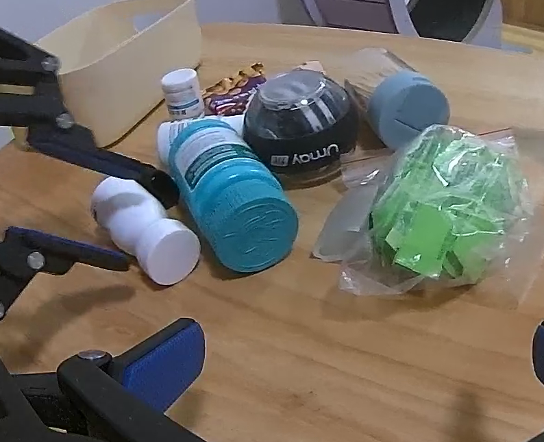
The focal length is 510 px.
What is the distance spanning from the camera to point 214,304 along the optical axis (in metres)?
0.245

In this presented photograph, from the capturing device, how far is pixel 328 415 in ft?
0.618

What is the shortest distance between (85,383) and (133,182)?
20.7 cm

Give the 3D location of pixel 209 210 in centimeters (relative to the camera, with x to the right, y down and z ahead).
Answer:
(-3.0, -0.5, 24.3)

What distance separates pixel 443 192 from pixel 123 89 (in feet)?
0.850

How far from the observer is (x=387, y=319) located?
0.719 ft

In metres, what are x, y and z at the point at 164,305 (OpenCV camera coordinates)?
(-0.054, 0.041, 0.249)

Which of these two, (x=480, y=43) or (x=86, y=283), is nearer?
(x=86, y=283)

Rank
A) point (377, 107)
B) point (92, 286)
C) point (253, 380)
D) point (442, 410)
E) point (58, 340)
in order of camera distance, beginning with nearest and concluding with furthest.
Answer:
point (442, 410) < point (253, 380) < point (58, 340) < point (92, 286) < point (377, 107)

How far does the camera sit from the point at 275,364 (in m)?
0.212

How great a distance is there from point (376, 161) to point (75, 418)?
0.786 feet

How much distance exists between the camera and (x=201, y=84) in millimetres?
452

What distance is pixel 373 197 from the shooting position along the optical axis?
0.809 feet

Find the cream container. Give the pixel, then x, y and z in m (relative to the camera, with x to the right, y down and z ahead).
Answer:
[135, 55], at (-0.111, -0.127, 0.380)

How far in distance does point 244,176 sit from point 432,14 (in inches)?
59.21

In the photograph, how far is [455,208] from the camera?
22.8 cm

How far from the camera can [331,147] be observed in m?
0.285

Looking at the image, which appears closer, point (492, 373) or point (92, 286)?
point (492, 373)
